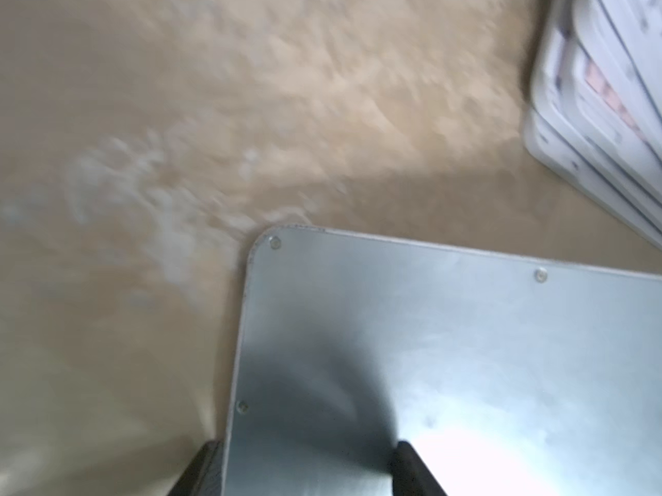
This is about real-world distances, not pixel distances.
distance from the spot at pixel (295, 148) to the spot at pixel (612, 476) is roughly 13.6 cm
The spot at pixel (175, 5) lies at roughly 8.1 cm from the camera.
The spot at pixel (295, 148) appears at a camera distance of 9.9 cm.
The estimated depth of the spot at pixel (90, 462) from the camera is 8.2 cm.
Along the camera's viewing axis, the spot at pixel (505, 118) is 13.4 cm out.
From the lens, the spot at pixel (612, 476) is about 11.5 cm away.
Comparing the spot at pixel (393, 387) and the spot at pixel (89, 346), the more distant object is the spot at pixel (393, 387).
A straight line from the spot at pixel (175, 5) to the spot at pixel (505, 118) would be 11.7 cm long.
